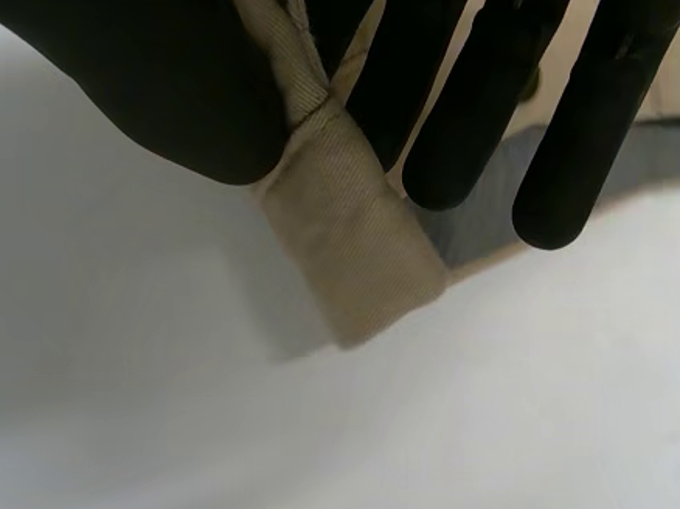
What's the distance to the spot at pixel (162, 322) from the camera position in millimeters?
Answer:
211
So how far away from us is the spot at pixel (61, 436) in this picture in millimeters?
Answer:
203
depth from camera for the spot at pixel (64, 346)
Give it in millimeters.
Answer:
203
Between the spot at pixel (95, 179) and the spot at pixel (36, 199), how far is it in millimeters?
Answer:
19
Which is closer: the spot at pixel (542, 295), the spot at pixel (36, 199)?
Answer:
spot at pixel (36, 199)
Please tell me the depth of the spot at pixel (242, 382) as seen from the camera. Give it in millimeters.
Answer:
219
